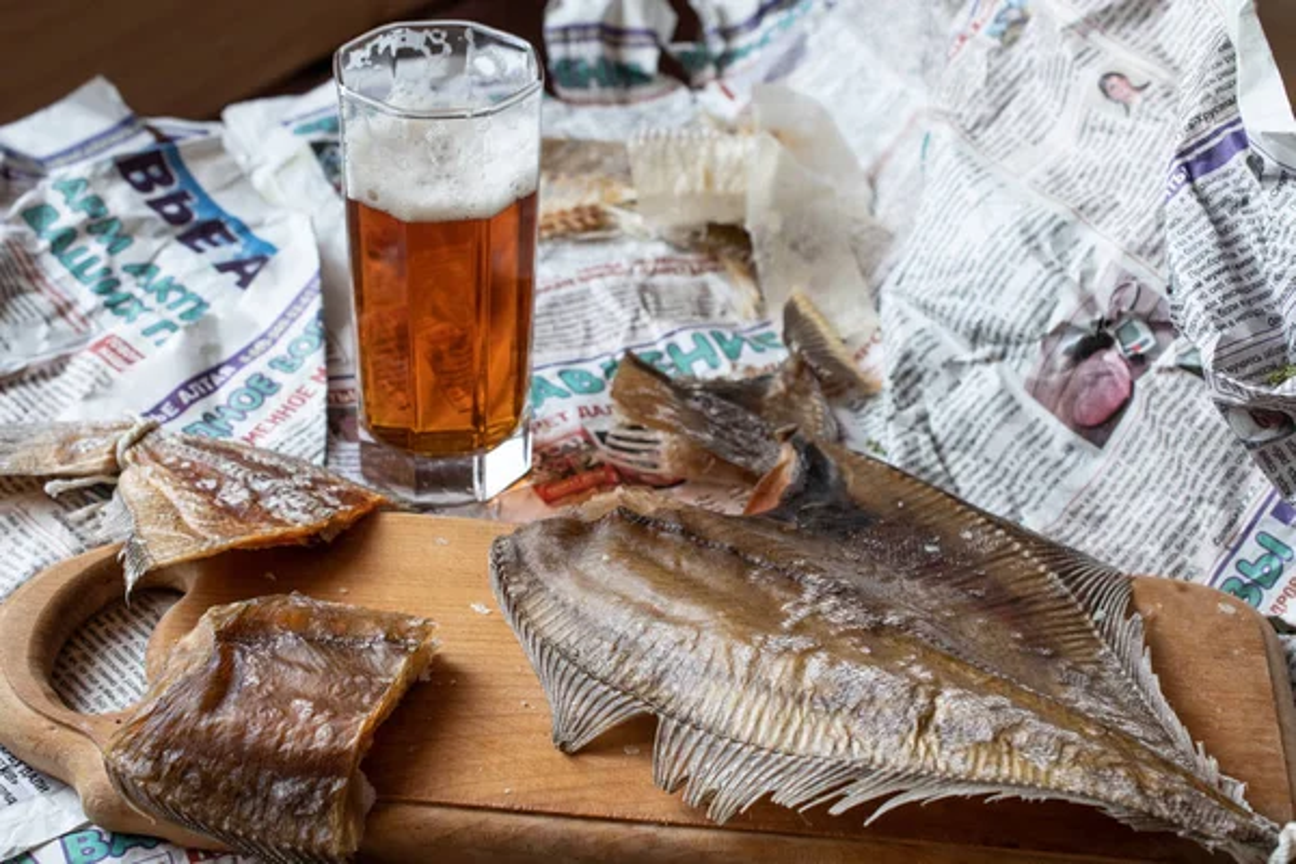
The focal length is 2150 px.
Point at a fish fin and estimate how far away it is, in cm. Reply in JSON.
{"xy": [1124, 642], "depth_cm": 63.6}
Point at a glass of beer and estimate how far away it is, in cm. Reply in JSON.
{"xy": [441, 251], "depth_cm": 71.5}
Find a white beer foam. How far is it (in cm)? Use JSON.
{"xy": [443, 163], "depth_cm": 69.5}
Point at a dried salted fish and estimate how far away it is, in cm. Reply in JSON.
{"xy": [735, 407], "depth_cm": 78.4}
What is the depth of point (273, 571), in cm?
67.6
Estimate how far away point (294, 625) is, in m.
0.63
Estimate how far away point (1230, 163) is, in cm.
69.8
